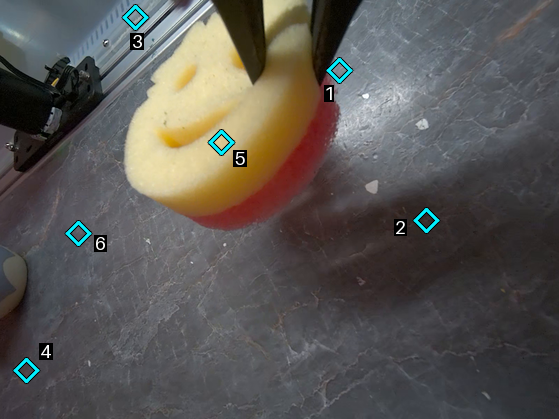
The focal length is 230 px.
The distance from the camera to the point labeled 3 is 30.8 cm.
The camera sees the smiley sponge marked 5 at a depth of 8.2 cm.
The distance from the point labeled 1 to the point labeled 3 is 29.3 cm.
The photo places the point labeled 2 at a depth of 14.2 cm.
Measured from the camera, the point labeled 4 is 30.1 cm away.
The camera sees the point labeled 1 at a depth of 18.1 cm.
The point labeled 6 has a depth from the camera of 29.7 cm.
